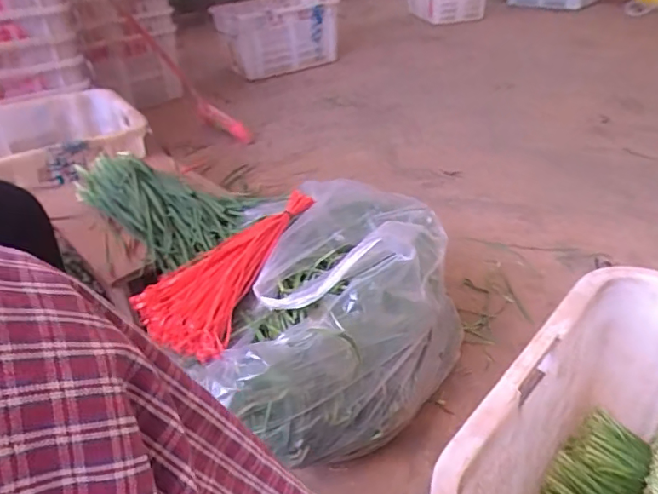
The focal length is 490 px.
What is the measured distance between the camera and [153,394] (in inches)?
6.30

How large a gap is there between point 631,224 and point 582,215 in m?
0.121

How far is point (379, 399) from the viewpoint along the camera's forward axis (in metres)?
0.740

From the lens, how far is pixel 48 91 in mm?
1660

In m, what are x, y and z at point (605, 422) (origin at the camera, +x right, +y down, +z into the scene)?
(0.398, 0.253, 0.709)

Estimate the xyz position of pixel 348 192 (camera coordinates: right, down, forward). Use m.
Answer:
(0.036, -0.101, 0.902)

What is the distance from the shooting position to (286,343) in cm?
63.9

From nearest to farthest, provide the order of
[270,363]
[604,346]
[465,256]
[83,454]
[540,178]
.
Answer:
[83,454]
[270,363]
[604,346]
[465,256]
[540,178]

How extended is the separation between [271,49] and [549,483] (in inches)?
94.22

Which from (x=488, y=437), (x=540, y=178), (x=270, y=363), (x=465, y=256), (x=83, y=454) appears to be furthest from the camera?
(x=540, y=178)

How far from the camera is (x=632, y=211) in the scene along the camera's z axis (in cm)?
139.8

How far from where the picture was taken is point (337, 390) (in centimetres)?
69.0

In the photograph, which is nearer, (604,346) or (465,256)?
(604,346)

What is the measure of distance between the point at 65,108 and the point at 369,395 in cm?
141.8

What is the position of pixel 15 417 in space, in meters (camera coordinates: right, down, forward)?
(-0.080, 0.043, 0.124)

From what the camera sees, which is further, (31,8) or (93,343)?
(31,8)

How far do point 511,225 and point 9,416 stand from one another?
144.1cm

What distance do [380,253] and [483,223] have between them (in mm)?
803

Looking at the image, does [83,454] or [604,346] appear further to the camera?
[604,346]

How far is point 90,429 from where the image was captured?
0.132 metres

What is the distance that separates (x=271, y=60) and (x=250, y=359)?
234.3cm

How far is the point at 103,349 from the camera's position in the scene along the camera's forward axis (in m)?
0.143

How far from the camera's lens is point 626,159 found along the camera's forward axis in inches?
65.14
